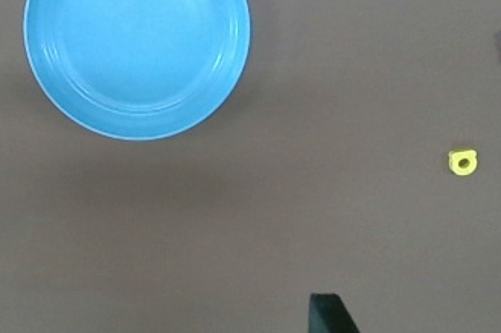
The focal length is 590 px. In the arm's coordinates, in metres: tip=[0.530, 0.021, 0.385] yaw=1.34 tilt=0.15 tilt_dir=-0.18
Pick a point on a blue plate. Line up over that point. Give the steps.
Blue plate: pixel (136, 17)
Going straight down, the gripper lands at: (159, 53)
Offset right in the image ≈ -0.020 m
Offset up in the image ≈ 0.033 m
Image right, in the arm's axes = (cos(yaw), sin(yaw)) = (cos(1.34), sin(1.34)) = (0.229, 0.973)
Image up, in the arm's axes = (-sin(yaw), cos(yaw)) = (-0.973, 0.229)
Move = offset right × image right + offset up × image up = -0.020 × (0.229, 0.973) + 0.033 × (-0.973, 0.229) = (-0.037, -0.012) m
Target = tip + move = (0.530, 0.021) + (-0.037, -0.012) = (0.493, 0.009) m
Distance to move = √((-0.037)² + (-0.012)²) = 0.039 m
Lined up already (within 0.02 m)? 0.039 ≥ 0.02, so no
